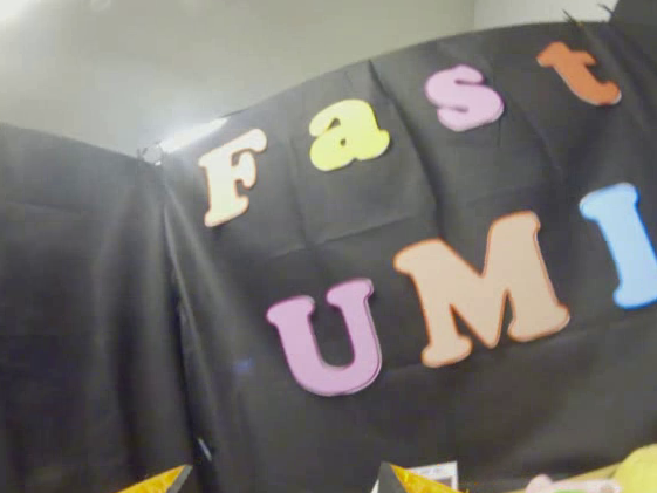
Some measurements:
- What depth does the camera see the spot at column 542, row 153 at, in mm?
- ~852 mm.
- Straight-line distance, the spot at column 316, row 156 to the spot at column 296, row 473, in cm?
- ~106.7 cm.
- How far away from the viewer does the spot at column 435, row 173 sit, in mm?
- ~980 mm.
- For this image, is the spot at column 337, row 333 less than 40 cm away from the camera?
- No.
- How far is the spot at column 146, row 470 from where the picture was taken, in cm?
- ~77.7 cm.
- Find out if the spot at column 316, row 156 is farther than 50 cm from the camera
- Yes.
